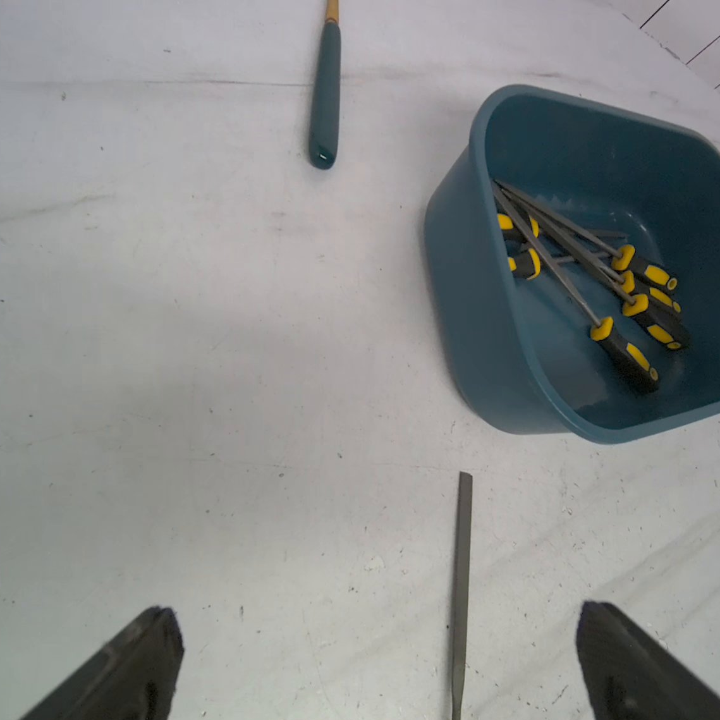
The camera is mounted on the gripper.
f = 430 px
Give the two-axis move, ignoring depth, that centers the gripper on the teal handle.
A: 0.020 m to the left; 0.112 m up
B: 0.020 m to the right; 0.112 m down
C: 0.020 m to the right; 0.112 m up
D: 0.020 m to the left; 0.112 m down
A
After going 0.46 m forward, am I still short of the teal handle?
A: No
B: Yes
A
